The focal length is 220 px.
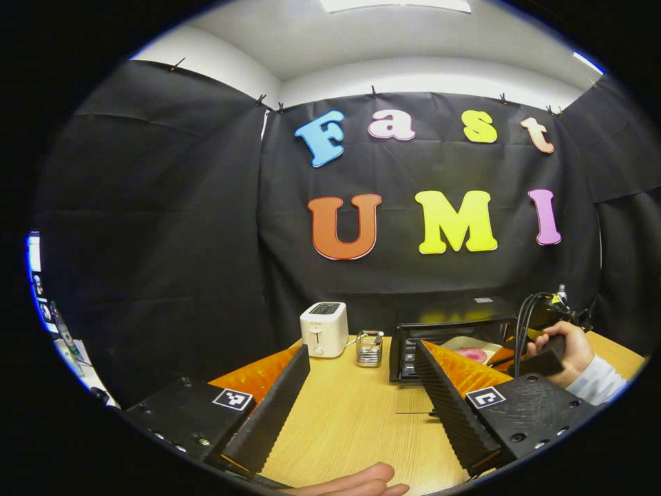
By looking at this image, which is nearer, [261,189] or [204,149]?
[204,149]

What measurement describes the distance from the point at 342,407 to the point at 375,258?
642mm

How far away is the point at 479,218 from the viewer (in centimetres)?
77.3

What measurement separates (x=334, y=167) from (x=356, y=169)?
0.105 meters

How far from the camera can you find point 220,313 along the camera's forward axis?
29.38 inches

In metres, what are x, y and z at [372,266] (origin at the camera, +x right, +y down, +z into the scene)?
(0.167, 0.084, 0.870)

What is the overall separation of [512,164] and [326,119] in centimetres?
98.8

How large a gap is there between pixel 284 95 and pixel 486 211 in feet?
4.892

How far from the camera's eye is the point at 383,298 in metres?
0.844

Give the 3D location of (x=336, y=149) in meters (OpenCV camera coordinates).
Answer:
(0.013, -0.538, 0.960)

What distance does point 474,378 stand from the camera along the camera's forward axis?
73 mm

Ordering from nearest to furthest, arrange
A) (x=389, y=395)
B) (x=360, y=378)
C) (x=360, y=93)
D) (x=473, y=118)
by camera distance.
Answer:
1. (x=389, y=395)
2. (x=360, y=378)
3. (x=473, y=118)
4. (x=360, y=93)

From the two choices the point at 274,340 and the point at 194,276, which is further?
the point at 274,340

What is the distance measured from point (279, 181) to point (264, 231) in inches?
10.81

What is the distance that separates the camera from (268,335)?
908 millimetres

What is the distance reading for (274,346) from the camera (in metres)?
0.920

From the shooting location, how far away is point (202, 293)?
0.697 metres

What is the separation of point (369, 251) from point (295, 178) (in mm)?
525

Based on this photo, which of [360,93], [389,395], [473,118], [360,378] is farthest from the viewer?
[360,93]

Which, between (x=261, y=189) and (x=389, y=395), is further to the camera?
(x=261, y=189)

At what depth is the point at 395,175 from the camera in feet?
2.894

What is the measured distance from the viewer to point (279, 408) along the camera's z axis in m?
0.078

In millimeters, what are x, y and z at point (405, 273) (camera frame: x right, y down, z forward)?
(296, 114, 832)
